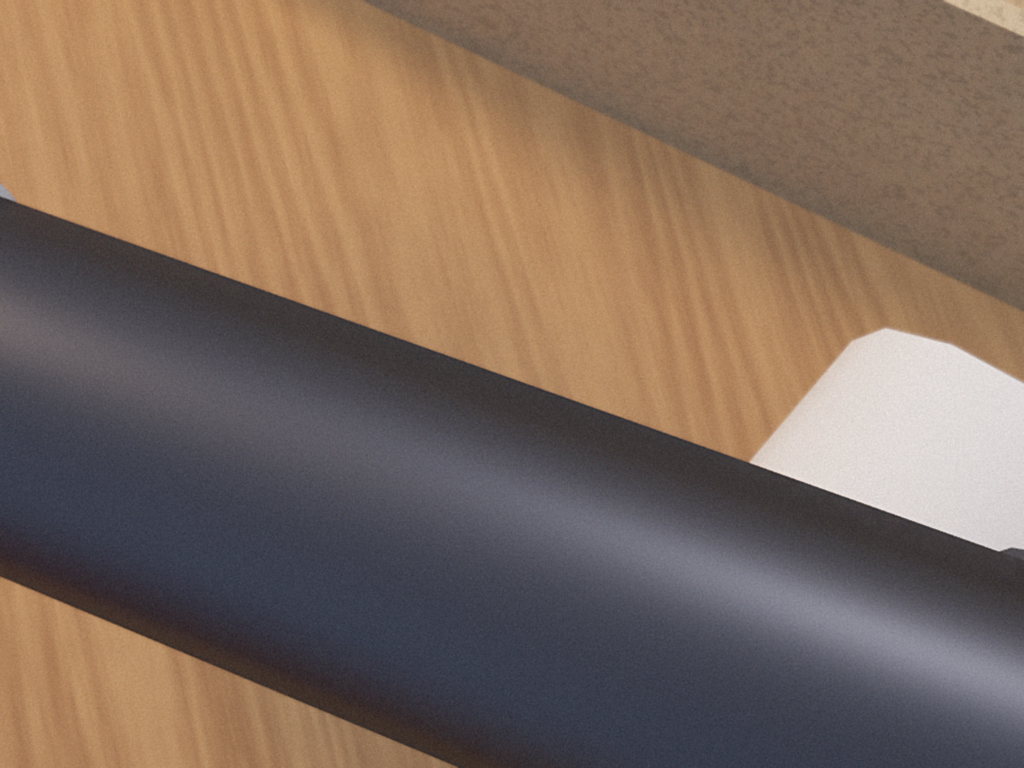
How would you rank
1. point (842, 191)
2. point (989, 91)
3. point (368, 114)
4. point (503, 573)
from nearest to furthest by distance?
point (503, 573) < point (989, 91) < point (842, 191) < point (368, 114)

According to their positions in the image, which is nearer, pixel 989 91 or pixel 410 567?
pixel 410 567

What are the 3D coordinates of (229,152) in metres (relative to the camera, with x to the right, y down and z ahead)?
(-0.103, -0.084, 0.646)

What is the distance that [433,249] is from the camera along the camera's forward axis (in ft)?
2.08

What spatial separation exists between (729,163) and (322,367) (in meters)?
0.32

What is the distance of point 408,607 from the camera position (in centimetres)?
33.0

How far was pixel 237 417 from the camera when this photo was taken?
0.34 meters

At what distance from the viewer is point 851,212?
2.039 feet

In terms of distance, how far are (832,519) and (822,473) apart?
0.07m

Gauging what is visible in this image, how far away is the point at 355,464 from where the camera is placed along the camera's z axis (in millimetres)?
335

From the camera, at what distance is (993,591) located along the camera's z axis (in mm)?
320

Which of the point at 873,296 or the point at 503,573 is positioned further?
the point at 873,296

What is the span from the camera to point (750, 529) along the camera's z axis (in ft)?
1.07

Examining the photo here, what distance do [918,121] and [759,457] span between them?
0.521 feet

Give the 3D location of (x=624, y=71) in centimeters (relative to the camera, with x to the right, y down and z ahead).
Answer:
(3.9, -10.7, 60.7)

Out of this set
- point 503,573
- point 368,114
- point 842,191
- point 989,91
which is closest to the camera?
point 503,573

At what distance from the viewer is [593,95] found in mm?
637

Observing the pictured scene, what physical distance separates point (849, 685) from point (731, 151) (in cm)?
34.2

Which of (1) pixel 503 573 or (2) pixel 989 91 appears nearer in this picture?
(1) pixel 503 573

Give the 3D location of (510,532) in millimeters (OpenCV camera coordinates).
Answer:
(0, 27, 327)

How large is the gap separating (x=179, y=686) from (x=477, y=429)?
0.29m

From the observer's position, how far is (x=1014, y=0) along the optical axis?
2.152 feet

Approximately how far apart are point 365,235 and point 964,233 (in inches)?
8.23
